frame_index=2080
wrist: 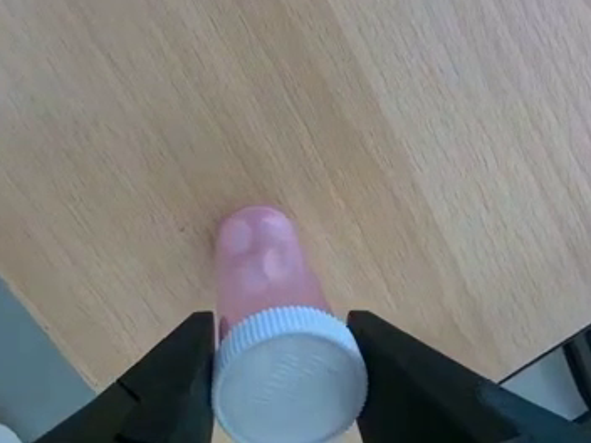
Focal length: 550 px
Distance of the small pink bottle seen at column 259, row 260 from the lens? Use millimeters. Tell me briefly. About 128 mm.
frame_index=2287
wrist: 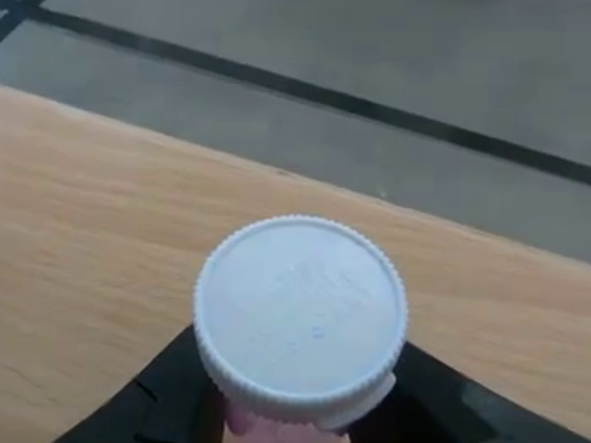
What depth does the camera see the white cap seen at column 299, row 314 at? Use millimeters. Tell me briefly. Roughly 66 mm.
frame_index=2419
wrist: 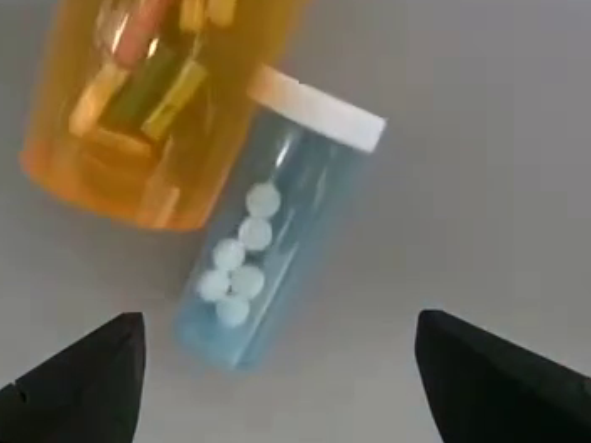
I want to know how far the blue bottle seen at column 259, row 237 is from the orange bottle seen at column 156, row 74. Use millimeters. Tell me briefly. It comes to 44 mm.
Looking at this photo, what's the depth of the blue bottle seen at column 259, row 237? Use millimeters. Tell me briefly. Estimated at 128 mm.
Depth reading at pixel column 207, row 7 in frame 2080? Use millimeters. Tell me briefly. I'd say 133 mm.
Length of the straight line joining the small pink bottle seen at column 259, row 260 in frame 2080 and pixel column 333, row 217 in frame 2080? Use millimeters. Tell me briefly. ~33 mm
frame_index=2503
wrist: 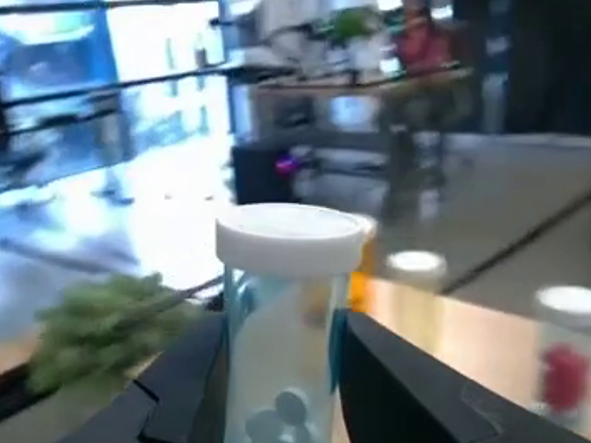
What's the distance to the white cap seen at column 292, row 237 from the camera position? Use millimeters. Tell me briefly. I'd estimate 91 mm.
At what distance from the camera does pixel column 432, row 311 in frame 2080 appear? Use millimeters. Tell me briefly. Somewhere near 167 mm.
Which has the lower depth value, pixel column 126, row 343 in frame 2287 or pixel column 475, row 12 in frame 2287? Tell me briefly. That would be pixel column 126, row 343 in frame 2287.
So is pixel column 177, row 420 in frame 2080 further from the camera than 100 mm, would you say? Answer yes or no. No
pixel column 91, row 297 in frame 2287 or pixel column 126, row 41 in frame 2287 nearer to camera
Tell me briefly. That would be pixel column 91, row 297 in frame 2287.
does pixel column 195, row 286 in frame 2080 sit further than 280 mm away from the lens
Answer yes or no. No
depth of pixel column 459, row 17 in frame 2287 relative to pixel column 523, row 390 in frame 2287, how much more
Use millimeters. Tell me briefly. Roughly 1806 mm farther from the camera.
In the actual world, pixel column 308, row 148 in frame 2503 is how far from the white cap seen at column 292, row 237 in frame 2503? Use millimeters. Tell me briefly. ~3798 mm
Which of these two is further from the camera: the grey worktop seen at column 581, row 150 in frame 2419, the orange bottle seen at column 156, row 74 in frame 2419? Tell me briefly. the grey worktop
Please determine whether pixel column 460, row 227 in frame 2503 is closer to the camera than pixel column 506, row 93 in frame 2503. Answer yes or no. Yes
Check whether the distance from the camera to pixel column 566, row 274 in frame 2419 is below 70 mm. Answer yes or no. No
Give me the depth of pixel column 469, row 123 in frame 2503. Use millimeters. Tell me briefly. Close to 4583 mm.
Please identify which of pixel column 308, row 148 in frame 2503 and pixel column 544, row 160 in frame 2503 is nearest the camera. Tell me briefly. Looks like pixel column 308, row 148 in frame 2503.
